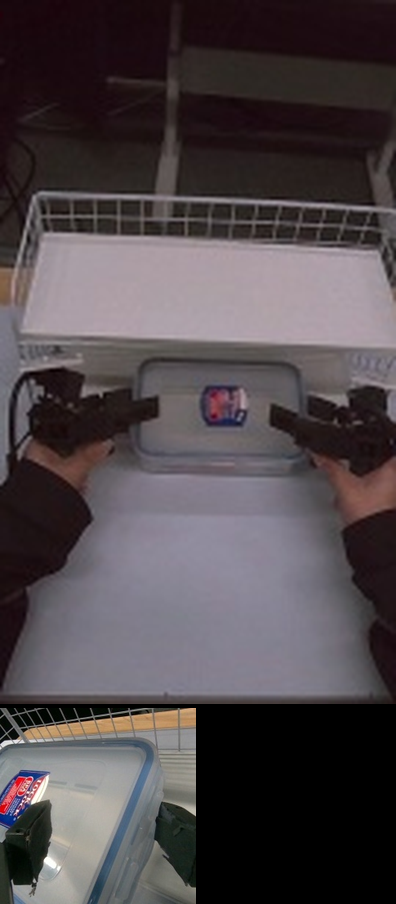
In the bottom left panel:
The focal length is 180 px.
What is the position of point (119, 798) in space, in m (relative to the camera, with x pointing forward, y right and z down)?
(0.100, 0.012, -0.004)

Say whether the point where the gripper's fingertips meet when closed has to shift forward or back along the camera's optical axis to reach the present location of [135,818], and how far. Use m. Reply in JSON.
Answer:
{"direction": "back", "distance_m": 0.026}

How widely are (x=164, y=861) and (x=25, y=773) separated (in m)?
0.152

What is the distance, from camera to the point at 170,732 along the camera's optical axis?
265 millimetres

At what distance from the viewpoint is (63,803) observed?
4.97 inches

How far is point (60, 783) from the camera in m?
0.144

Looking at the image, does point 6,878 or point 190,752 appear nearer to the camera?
point 6,878

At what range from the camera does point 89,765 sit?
13.7 centimetres

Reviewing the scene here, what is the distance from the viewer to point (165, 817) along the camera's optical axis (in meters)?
0.091

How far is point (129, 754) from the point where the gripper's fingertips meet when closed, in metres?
0.044

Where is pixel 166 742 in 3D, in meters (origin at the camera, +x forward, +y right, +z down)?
(0.248, 0.093, -0.088)

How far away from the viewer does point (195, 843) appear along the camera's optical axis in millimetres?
70

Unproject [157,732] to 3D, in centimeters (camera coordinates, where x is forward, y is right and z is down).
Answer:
(27.4, 8.9, -11.1)

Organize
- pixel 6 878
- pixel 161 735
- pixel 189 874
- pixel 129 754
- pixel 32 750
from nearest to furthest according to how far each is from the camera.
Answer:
pixel 6 878, pixel 189 874, pixel 129 754, pixel 32 750, pixel 161 735

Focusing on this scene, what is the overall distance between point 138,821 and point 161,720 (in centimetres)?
27.7

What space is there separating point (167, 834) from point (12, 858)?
0.232 ft

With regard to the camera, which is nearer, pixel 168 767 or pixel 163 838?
pixel 163 838

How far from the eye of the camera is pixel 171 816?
84 millimetres

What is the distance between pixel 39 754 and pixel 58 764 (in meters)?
0.036

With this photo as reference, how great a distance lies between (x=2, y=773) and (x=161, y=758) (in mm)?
188

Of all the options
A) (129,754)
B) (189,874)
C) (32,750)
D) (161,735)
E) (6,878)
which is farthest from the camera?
(161,735)

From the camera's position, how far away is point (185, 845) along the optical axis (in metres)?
0.076

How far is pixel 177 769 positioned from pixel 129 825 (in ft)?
0.468

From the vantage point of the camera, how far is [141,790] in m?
0.091

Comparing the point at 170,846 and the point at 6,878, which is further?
the point at 170,846

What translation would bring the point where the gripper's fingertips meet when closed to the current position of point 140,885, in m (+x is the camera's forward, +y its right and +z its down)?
(0.037, 0.034, 0.060)

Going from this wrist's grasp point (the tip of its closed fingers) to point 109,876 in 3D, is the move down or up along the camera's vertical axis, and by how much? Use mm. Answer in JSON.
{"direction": "down", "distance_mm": 24}
